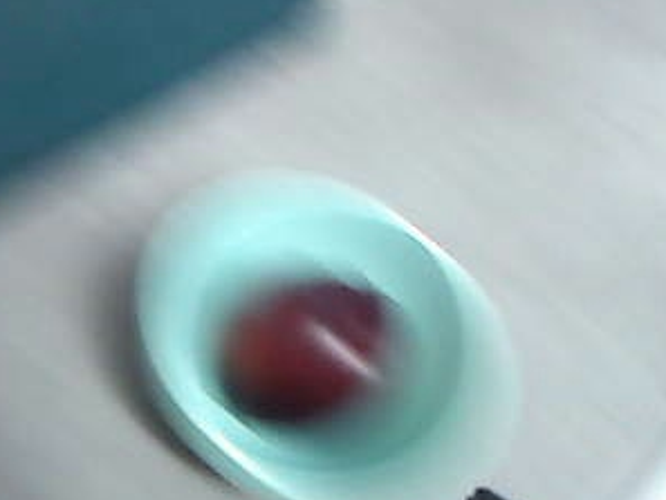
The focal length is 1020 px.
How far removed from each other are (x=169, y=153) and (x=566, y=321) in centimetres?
18.8

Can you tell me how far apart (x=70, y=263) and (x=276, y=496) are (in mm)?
120

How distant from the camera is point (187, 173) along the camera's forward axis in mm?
429

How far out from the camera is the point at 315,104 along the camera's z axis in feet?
1.56

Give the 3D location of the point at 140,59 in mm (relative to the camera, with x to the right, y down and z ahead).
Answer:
(-85, -85, 448)

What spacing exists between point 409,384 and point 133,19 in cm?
20.8

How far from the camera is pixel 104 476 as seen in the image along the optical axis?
13.76 inches

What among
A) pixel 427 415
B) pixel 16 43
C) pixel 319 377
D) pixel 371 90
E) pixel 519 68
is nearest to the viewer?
pixel 319 377

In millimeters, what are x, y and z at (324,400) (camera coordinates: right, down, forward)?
(-3, 52, 354)

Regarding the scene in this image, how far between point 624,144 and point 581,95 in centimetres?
3.3

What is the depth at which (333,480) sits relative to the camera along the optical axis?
0.36m

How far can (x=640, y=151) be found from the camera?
1.762ft

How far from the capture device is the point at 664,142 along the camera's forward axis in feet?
1.80

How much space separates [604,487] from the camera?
42.4cm

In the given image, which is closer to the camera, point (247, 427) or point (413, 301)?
point (247, 427)

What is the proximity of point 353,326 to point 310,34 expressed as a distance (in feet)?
0.64

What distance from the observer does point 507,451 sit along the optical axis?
1.367 feet

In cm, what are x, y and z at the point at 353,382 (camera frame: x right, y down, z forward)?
(0.7, 4.6, 35.3)

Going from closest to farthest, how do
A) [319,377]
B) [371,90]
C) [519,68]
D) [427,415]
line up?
[319,377], [427,415], [371,90], [519,68]

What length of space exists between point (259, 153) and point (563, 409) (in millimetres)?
168

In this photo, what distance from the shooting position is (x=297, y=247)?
0.39 metres

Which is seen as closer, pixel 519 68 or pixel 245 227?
pixel 245 227

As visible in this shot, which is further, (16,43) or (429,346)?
(16,43)
